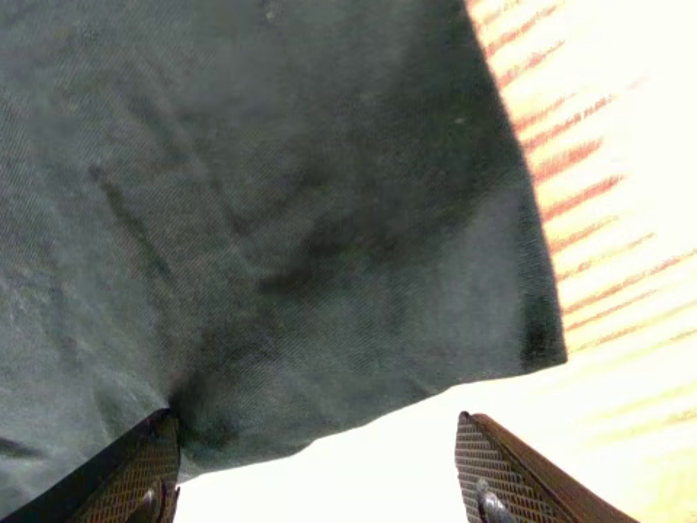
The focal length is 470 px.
- the spot at pixel column 511, row 247 distance from viewpoint: 3.8 in
- the spot at pixel column 323, row 400 depth estimate: 4.7 in
- estimated depth of the spot at pixel column 649, row 35: 2.9 in
- depth at the spot at pixel column 296, row 315: 4.1 in
